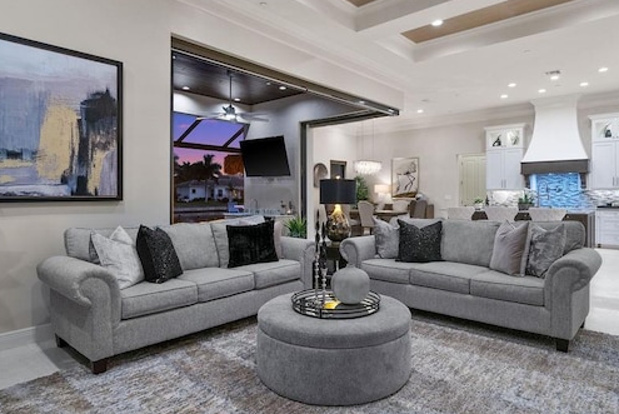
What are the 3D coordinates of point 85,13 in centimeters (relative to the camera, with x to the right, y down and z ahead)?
(-192, -167, 357)

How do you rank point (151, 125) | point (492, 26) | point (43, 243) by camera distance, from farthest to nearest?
point (492, 26) > point (151, 125) > point (43, 243)

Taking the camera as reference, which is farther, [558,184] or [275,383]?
[558,184]

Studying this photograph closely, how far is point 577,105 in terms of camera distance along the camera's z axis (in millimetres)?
8540

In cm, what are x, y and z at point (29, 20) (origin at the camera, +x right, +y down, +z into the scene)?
(-219, -147, 327)

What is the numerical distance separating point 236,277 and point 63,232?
1.48 m

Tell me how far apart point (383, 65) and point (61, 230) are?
16.6 ft

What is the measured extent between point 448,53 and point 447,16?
4.20 ft

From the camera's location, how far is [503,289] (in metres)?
3.28

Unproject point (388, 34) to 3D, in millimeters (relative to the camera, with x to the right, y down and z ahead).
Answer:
(1034, -2257, 5242)

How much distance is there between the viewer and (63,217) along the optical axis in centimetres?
352

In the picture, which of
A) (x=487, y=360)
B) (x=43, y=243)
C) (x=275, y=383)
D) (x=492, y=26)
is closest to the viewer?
(x=275, y=383)

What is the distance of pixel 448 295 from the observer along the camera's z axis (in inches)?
143

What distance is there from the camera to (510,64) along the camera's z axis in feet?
20.8

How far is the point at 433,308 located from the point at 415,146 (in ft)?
27.5

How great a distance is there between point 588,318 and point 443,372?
6.91 ft

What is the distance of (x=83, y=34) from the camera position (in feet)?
11.7

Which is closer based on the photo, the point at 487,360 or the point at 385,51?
the point at 487,360

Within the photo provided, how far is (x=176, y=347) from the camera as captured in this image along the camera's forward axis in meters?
3.22

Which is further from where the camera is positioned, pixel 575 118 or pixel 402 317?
pixel 575 118

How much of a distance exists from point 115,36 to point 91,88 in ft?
1.83

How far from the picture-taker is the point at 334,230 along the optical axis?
217 inches

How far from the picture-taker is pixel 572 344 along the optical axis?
10.3 ft
